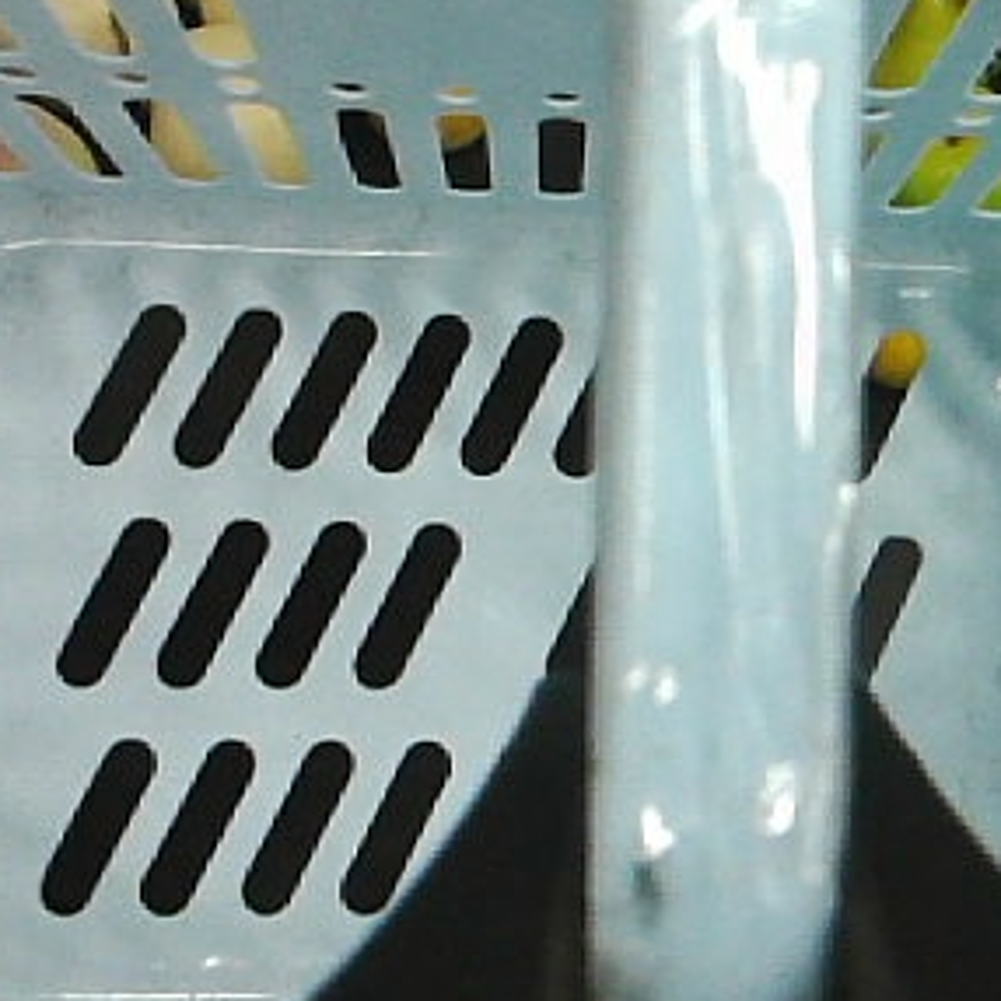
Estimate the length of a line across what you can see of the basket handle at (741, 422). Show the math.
True size ≈ 1.4 cm
Edges: (599, 419), (854, 425)
Size in pixels = √((854 - 599)² + (425 - 419)²) = 255 px
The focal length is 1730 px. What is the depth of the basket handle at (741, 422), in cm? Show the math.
Depth = focal length · true size / size in pixels = 1730 · 1.4 / 255 = 9.5 cm
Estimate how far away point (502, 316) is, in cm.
33.2
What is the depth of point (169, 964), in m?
0.31
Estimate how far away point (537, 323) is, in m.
0.33
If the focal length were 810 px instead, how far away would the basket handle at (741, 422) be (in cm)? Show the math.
Depth = focal length · true size / size in pixels = 810 · 1.4 / 255 = 4.4 cm
